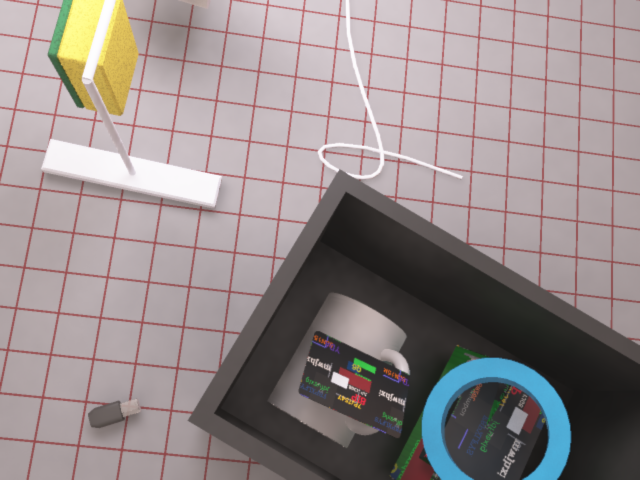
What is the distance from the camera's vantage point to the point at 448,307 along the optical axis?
0.626m

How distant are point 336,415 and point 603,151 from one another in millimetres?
393

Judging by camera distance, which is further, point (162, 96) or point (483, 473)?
point (162, 96)

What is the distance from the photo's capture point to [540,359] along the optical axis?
2.027 ft

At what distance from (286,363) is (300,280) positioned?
77 mm

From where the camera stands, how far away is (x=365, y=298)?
2.134ft

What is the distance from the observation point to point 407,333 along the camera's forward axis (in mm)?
648

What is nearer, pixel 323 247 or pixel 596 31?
pixel 323 247

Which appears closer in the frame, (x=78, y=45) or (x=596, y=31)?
(x=78, y=45)

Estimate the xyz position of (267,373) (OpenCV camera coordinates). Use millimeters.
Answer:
(-47, 119, 626)

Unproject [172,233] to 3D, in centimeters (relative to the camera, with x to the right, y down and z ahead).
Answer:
(-13.6, -0.6, 64.6)

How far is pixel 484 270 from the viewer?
49.4cm

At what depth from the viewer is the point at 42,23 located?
26.61 inches

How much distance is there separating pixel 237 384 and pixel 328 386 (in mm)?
138

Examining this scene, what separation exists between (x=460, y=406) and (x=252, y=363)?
189 mm

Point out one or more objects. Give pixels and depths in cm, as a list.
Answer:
- box (494, 440): 54.4 cm

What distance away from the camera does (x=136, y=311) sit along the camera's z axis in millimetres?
628

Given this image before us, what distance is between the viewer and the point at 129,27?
1.703ft
